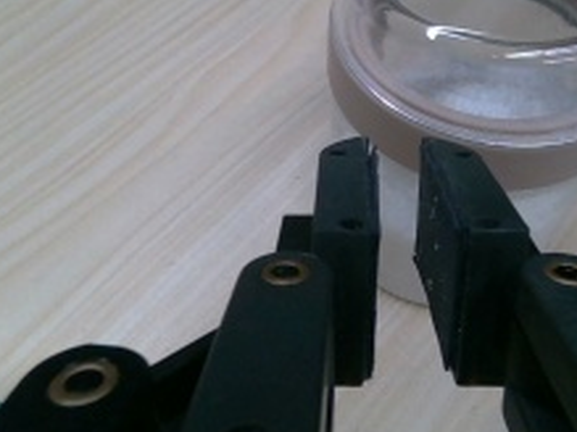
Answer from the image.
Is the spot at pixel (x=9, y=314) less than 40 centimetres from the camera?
Yes.
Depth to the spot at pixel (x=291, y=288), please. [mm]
72 millimetres.
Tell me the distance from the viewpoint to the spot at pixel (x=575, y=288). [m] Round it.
0.07 metres.
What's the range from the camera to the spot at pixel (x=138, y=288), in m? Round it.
0.20 metres.
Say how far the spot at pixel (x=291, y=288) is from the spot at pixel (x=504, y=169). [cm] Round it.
7 centimetres.
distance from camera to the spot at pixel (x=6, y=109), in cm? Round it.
25 centimetres.
